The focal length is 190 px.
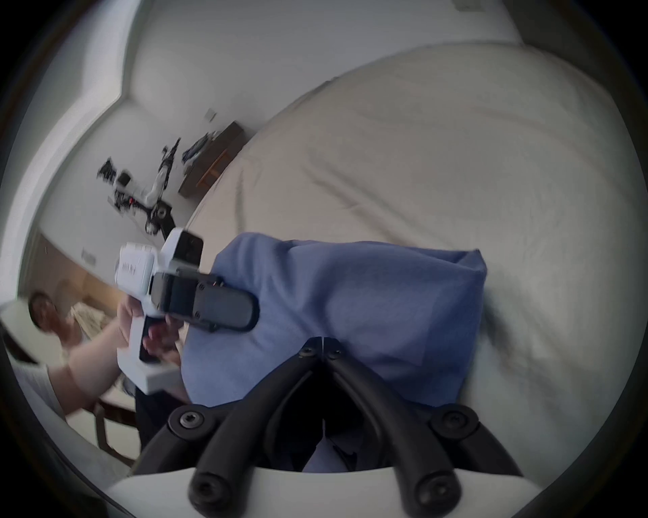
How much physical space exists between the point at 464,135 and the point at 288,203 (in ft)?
0.710

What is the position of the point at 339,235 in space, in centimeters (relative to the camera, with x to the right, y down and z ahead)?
(1.3, -2.0, 15.9)

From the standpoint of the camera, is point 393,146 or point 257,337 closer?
point 257,337

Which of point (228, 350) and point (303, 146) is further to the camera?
point (303, 146)

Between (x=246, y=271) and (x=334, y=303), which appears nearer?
(x=334, y=303)

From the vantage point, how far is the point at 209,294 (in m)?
0.151

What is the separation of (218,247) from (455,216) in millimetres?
359

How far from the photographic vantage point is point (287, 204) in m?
0.238

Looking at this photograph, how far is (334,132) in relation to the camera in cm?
27.7

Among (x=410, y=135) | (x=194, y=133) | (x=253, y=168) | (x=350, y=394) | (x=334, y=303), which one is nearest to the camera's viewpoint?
(x=350, y=394)

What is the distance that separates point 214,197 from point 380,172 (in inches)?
26.01

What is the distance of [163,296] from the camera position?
0.131 m

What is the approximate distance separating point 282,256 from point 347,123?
27.0 cm

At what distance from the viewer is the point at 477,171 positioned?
0.106 metres

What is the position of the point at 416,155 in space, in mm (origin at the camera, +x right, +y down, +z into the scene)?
(87, -97, 149)

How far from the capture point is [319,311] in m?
0.120

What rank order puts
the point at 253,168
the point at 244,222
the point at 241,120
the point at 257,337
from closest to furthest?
1. the point at 257,337
2. the point at 244,222
3. the point at 253,168
4. the point at 241,120

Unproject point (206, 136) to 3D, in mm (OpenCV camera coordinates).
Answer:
(-1125, -1186, 1364)

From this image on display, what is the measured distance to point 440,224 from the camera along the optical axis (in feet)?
0.363

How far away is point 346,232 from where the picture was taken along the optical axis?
156mm

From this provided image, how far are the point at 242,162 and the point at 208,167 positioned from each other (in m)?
0.933

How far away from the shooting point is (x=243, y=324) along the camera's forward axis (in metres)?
0.146

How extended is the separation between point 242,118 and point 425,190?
1.865 m
